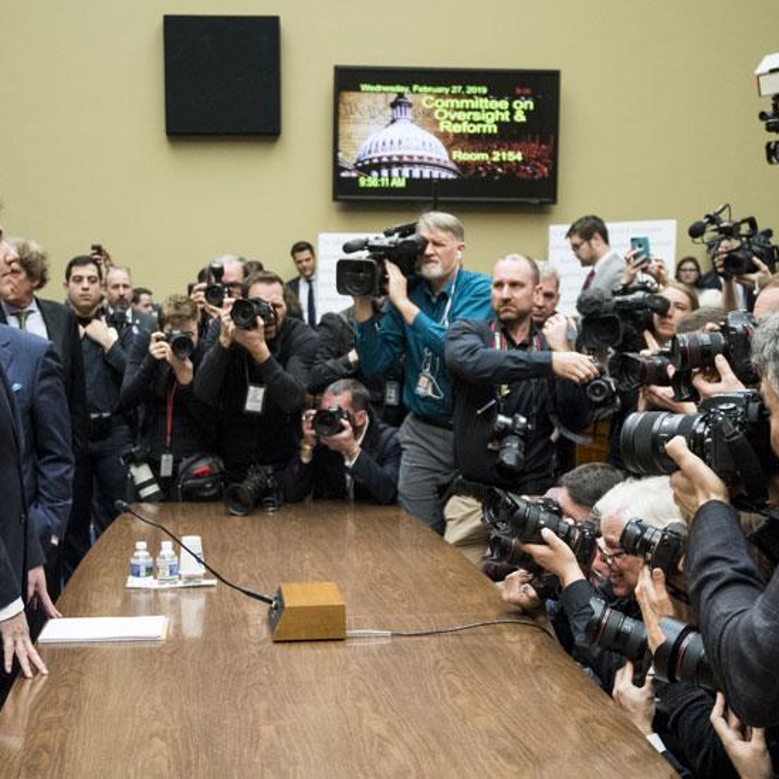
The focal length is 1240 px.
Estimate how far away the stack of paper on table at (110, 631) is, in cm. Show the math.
Opposite edges: (42, 631), (168, 628)
Actual span ≈ 24.4 cm
Span in pixels = √((168 − 42)² + (631 − 628)²) = 126 px
Depth = focal length × actual span / span in pixels = 1240 × 24.4 / 126 = 240.1 cm
